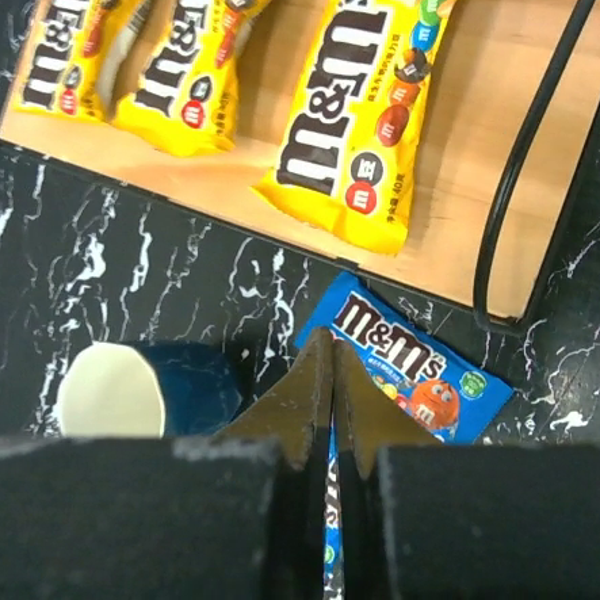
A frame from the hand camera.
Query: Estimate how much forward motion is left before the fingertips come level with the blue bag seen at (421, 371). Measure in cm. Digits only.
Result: 9.5
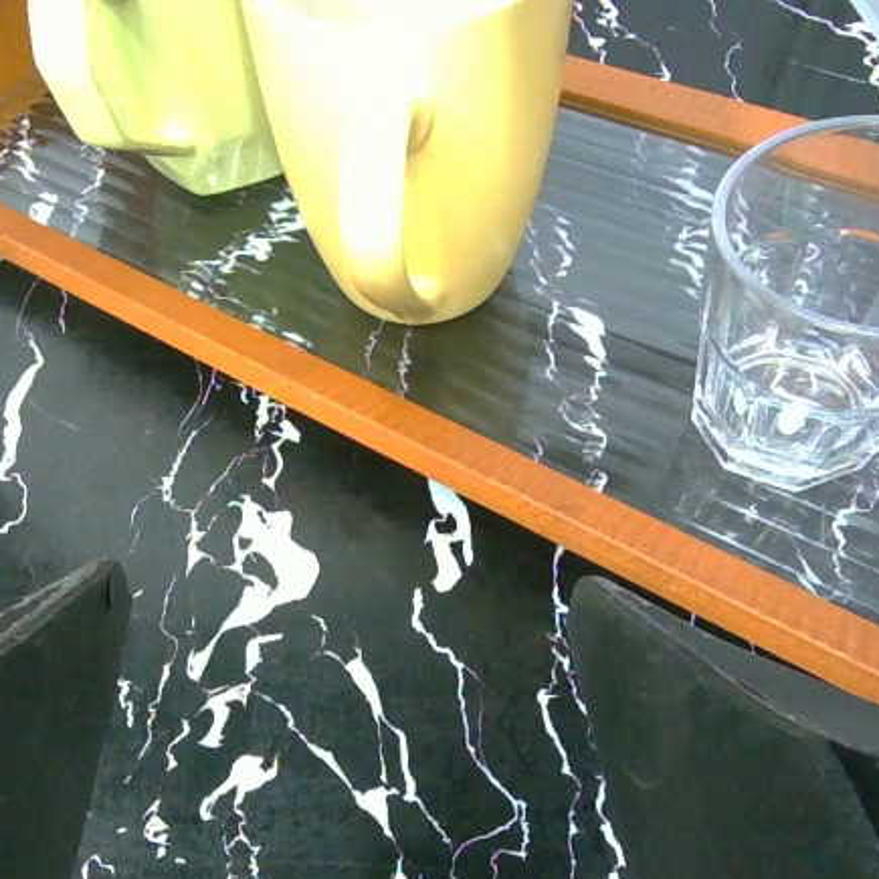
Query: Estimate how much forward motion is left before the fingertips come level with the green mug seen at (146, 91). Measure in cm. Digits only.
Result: 16.9
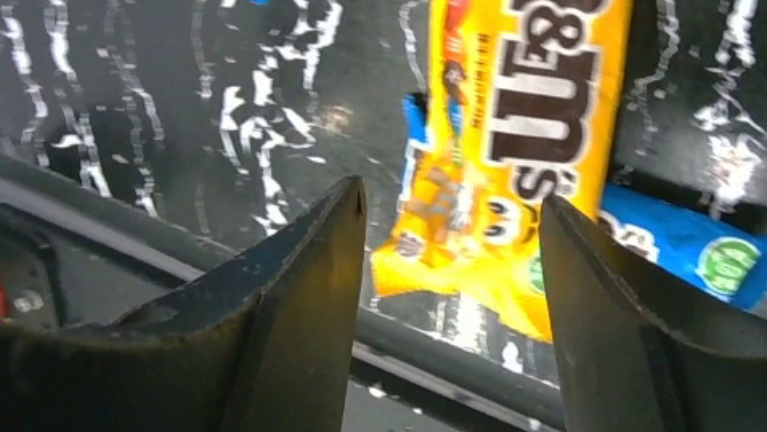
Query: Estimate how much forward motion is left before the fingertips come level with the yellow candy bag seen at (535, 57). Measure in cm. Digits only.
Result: 4.0
